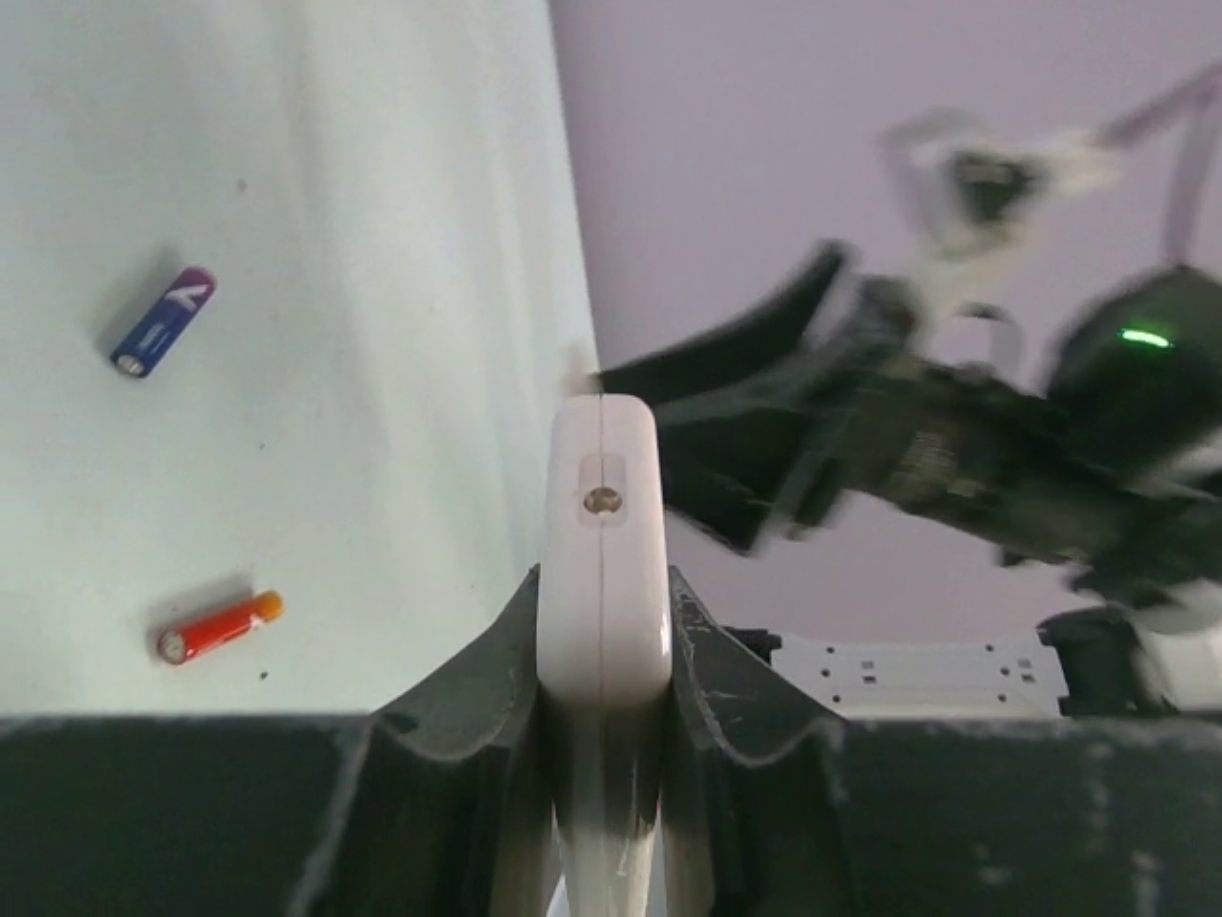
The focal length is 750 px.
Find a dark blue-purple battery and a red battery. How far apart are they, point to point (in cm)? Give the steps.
Dark blue-purple battery: at (138, 354), depth ~ 20.2 cm
Red battery: at (197, 639), depth ~ 21.1 cm
Offset in the image plane ~ 8.1 cm
Depth offset = 21.1 - 20.2 = 0.9 cm
Straight-line distance = sqrt(offset in the image plane**2 + depth offset**2) = sqrt(8.1**2 + 0.9**2) = 8.1 cm
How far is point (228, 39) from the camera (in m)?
0.262
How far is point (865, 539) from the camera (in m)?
0.813
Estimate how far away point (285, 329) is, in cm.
27.6
